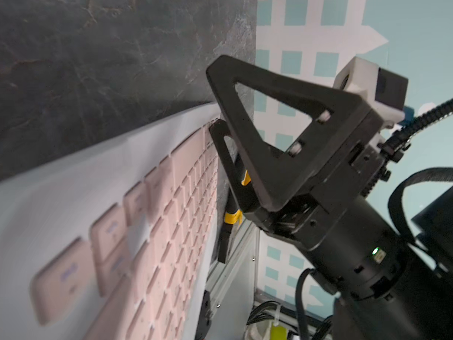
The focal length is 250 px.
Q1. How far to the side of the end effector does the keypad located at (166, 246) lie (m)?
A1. left: 0.033

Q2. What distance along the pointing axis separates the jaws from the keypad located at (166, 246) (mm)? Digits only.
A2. 34

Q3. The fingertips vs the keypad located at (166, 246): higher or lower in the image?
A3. lower

